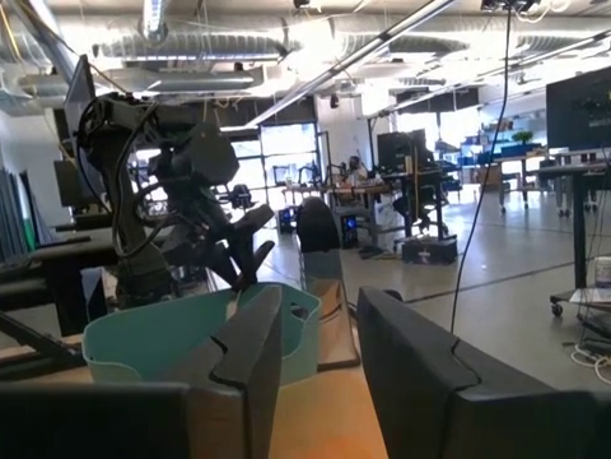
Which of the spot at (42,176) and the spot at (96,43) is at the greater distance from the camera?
spot at (42,176)
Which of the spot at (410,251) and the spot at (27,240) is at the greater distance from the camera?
spot at (27,240)
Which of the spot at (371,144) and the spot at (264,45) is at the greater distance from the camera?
spot at (371,144)
